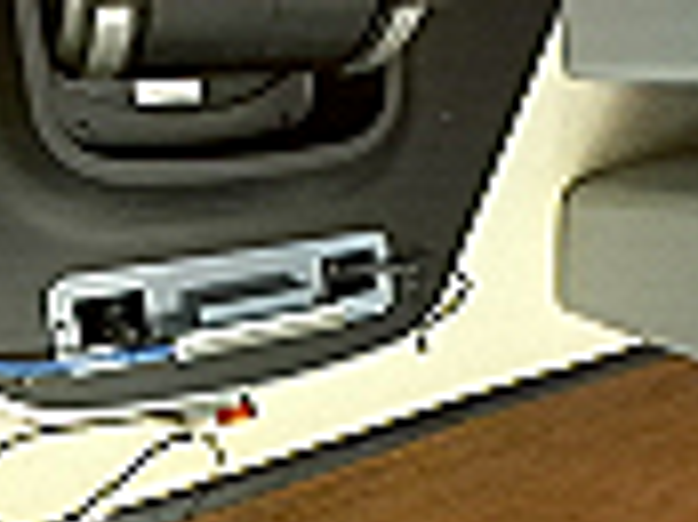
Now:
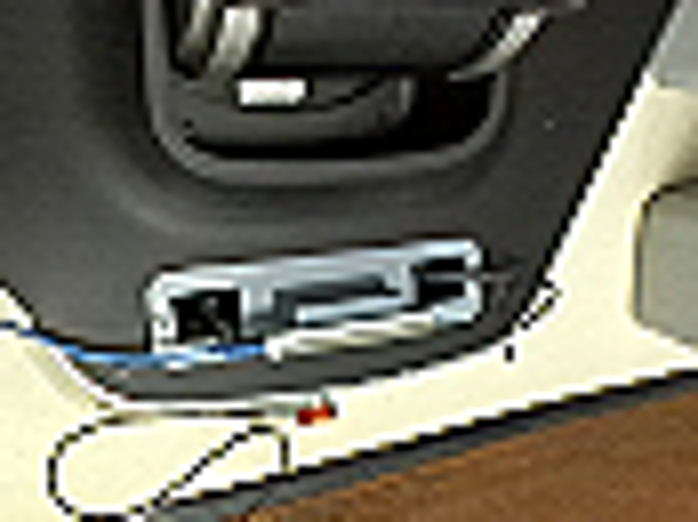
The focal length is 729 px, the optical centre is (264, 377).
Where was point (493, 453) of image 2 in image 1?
[429, 446]
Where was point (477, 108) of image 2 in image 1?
[373, 102]
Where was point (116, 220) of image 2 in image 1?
[8, 228]
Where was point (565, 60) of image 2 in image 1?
[459, 53]
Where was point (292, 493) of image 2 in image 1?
[226, 498]
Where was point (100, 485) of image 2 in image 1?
[34, 500]
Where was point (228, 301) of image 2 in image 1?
[132, 305]
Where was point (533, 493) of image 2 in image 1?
[474, 482]
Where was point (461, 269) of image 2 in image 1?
[371, 261]
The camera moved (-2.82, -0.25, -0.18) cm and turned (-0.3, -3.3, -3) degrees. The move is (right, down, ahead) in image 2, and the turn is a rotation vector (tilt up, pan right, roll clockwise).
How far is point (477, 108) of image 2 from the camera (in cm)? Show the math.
Same point in image 1: (373, 102)
Lens distortion: small
With the camera's turn undone = (373, 102) rotated by (0.3, 3.3, 3) degrees = (431, 102)
Disparity in x = 431 − 477 = -46 px
Pixels from centre = 431 − 264 = 167 px
Depth = (focal length × move right − pixels from centre × move ahead) ÷ disparity = (729 × (-2.82) − 167 × (-0.18)) ÷ (-46) = (-2055.78 − (-30.06)) ÷ (-46) = -2025.72 ÷ (-46) = 44.0 cm
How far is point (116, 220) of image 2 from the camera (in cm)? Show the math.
Same point in image 1: (8, 228)
Lens distortion: small
With the camera's turn undone = (8, 228) rotated by (0.3, 3.3, 3) degrees = (62, 215)
Disparity in x = 62 − 116 = -54 px
Pixels from centre = 62 − 264 = -202 px
Depth = (focal length × move right − pixels from centre × move ahead) ÷ disparity = (729 × (-2.82) − (-202) × (-0.18)) ÷ (-54) = (-2055.78 − 36.36) ÷ (-54) = -2092.14 ÷ (-54) = 38.7 cm
